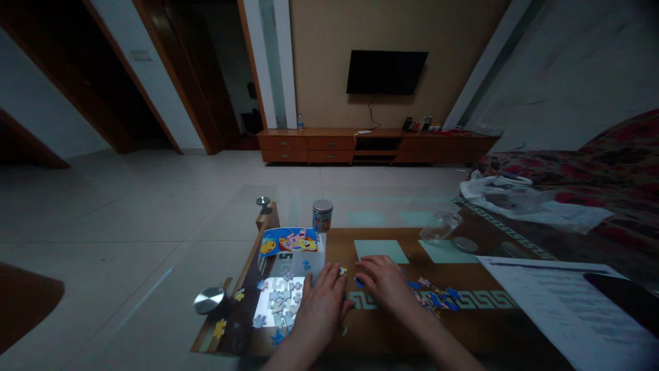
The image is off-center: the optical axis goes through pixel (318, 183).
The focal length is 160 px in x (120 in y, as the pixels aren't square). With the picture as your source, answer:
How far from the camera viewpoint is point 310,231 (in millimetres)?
463

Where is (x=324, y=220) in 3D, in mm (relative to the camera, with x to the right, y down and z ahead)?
(17, 131, 432)

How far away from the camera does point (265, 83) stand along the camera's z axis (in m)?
1.53

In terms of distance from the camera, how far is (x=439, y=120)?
1845 millimetres

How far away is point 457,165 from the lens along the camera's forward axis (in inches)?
76.87

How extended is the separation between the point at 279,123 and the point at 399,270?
188.8 cm

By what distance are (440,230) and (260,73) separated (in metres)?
2.01

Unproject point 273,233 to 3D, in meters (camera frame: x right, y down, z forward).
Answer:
(-0.127, 0.184, 0.448)

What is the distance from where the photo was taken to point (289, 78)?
4.879ft

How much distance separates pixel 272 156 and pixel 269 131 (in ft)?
1.43

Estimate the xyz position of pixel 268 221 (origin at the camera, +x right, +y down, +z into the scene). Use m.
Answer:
(-0.191, 0.194, 0.611)

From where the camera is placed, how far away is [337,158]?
171.9 cm

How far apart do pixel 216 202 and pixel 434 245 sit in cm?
171.5

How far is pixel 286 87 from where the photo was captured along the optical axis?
5.052ft

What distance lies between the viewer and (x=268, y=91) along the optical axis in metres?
1.55

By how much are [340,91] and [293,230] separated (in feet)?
6.05

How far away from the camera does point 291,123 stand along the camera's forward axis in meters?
1.77

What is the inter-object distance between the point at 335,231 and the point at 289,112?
159.3cm
